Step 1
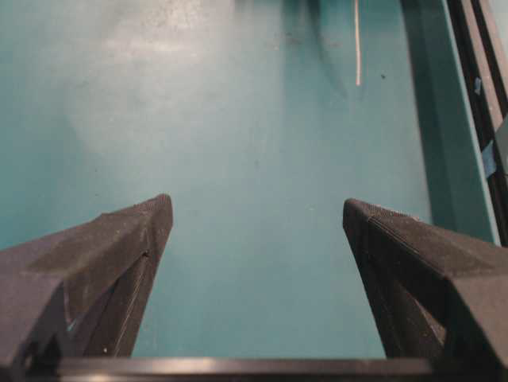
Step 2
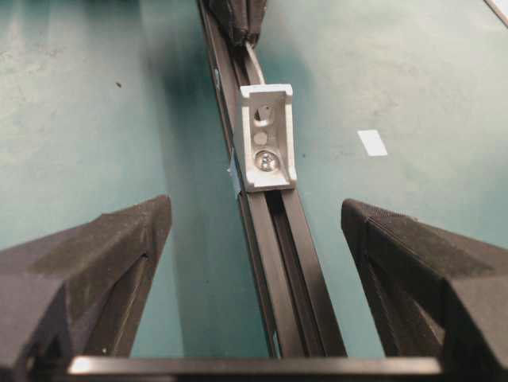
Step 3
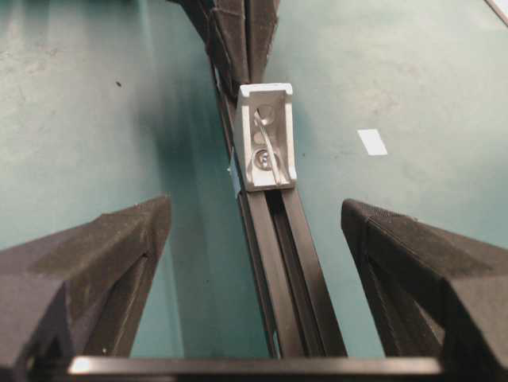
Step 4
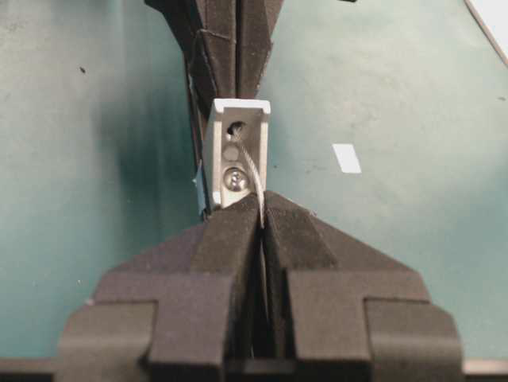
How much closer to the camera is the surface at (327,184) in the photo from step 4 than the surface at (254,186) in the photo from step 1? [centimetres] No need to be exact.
6 cm

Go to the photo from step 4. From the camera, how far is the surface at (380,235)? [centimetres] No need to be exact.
14 cm

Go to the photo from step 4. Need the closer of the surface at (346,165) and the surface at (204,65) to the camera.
The surface at (204,65)

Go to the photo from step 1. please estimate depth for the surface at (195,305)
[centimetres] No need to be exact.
25 cm

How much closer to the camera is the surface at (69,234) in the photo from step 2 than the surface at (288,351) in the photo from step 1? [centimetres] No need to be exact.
11 cm

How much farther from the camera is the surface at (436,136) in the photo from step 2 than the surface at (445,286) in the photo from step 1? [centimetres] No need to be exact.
18 cm

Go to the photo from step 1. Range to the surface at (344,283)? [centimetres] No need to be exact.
26 cm

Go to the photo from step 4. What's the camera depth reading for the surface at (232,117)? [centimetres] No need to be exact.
17 cm

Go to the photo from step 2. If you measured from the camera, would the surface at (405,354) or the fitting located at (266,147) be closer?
The surface at (405,354)

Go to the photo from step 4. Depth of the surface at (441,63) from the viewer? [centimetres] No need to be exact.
31 cm

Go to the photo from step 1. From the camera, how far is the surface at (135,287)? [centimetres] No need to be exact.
14 cm

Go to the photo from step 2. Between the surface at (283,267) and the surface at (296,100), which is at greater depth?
The surface at (296,100)

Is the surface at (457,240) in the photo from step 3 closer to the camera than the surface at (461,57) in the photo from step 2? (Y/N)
Y

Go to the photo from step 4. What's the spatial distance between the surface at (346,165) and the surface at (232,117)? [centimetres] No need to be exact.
10 cm

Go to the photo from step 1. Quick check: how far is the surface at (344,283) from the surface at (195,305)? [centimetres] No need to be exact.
8 cm

